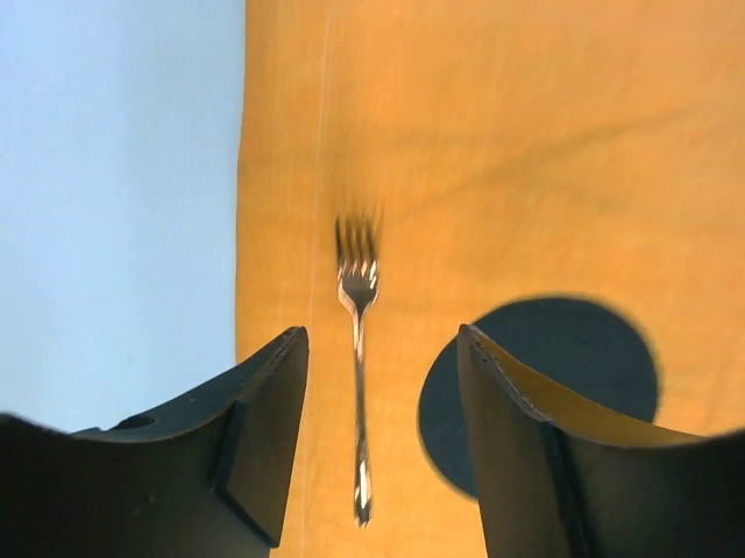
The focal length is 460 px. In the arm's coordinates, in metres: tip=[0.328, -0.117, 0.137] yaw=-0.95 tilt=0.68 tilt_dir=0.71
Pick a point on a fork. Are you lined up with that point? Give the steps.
Fork: at (357, 278)
Spot straight below the gripper: (399, 273)
Offset right in the picture: about -0.025 m
Offset up in the picture: about -0.003 m
Picture right, in the arm's axes = (cos(yaw), sin(yaw)) = (cos(-0.95), sin(-0.95)) = (0.582, -0.813)
Picture up, in the arm's axes = (-sin(yaw), cos(yaw)) = (0.813, 0.582)
Move = offset right * picture right + offset up * picture up = -0.025 * (0.582, -0.813) + (-0.003) * (0.813, 0.582) = (-0.017, 0.019) m
Goal = tip + move = (0.328, -0.117) + (-0.017, 0.019) = (0.311, -0.098) m
Distance to move = sqrt((-0.017)^2 + 0.019^2) = 0.025 m
Lined up (within 0.02 m)? 0.025 >= 0.02, so no
